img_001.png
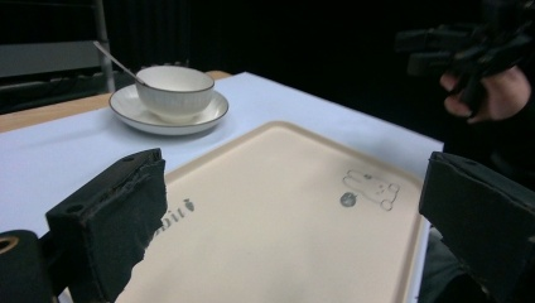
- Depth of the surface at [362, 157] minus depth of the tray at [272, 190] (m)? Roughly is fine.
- Approximately 0.09 meters
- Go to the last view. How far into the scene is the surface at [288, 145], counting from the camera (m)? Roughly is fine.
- Approximately 0.44 meters
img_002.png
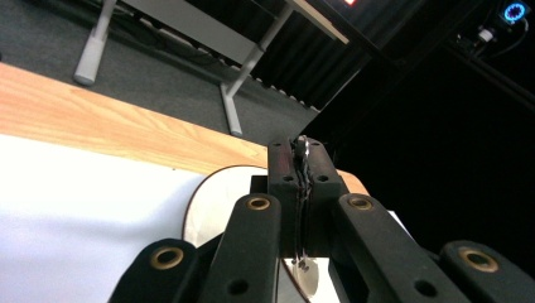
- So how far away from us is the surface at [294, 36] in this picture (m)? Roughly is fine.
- Approximately 2.12 meters
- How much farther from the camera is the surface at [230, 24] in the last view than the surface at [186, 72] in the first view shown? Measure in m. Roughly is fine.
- 1.39 meters
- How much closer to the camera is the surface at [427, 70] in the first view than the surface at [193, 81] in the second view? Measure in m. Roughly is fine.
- 1.40 meters
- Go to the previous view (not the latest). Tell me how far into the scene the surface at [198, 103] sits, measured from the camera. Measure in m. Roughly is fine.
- Approximately 0.40 meters
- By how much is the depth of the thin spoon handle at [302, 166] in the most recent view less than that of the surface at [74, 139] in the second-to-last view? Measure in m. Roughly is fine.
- 0.27 meters
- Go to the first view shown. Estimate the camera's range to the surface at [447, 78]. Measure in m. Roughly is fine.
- Approximately 0.36 meters
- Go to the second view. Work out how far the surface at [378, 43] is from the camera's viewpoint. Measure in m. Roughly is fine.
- Approximately 2.28 meters
